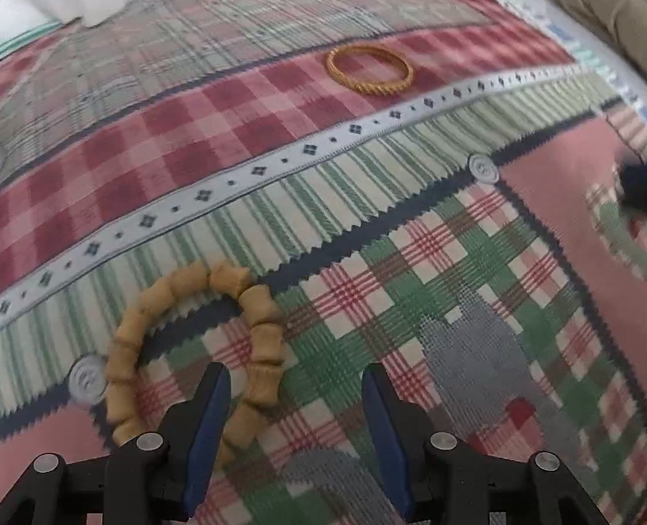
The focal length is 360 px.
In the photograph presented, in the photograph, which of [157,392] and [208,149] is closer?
[157,392]

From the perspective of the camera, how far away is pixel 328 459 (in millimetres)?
128

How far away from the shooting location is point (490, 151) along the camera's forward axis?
0.704ft

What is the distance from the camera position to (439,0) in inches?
13.88

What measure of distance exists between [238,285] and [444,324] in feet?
0.31

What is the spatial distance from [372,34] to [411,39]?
36mm

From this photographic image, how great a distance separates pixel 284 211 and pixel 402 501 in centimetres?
14.3

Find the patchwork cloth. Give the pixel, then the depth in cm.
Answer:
(414, 268), 17.0 cm

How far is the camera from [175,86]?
0.22 meters

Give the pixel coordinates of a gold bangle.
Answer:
(370, 70)

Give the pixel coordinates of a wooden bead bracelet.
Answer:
(192, 356)

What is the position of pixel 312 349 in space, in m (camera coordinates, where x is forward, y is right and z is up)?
(0.149, -0.005, -0.037)

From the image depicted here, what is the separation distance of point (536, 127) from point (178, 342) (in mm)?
290

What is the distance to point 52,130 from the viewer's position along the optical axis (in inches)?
7.84

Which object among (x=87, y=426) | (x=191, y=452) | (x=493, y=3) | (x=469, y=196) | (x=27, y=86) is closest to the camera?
(x=191, y=452)

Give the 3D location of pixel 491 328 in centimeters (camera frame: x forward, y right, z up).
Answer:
(16.0, 8.2, -3.1)

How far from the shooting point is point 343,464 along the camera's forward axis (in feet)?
0.42

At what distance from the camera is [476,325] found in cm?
16.0

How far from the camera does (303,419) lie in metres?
0.14

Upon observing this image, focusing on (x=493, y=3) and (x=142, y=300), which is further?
(x=493, y=3)
